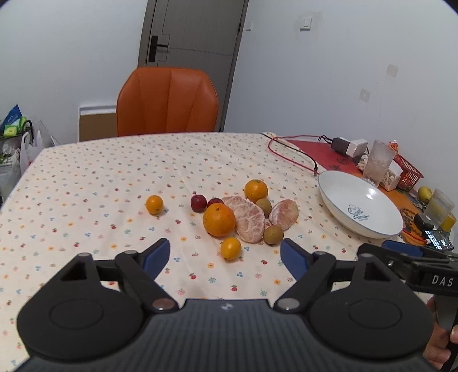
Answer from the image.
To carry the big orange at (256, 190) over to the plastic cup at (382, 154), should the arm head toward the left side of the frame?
no
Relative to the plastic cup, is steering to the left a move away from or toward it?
away from
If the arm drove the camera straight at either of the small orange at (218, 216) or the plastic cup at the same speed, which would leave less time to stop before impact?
the small orange
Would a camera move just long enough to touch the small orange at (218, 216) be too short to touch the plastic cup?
yes
